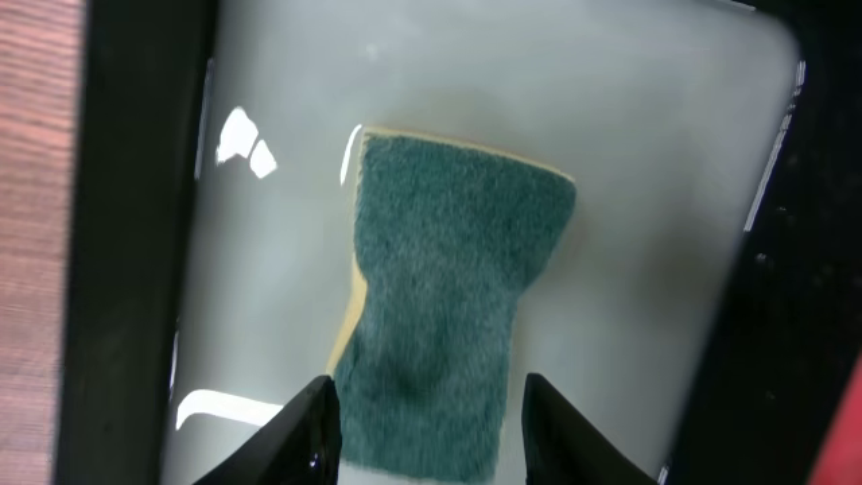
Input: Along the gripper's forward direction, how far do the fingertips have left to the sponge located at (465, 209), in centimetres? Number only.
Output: 2.9
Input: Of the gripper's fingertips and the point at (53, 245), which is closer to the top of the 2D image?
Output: the point at (53, 245)
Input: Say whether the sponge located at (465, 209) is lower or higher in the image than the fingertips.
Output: higher
